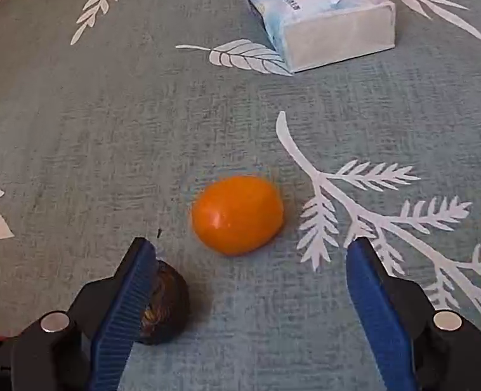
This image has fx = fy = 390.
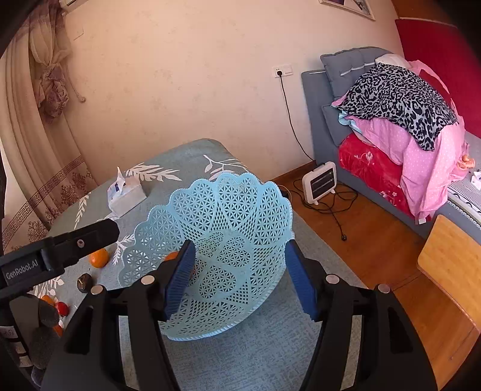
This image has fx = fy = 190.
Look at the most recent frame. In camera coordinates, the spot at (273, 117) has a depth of 1269 millimetres.
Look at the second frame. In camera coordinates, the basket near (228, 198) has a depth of 258 millimetres.
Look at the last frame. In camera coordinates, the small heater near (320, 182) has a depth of 1201 millimetres.
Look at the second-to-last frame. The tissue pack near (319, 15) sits 238 millimetres from the camera.
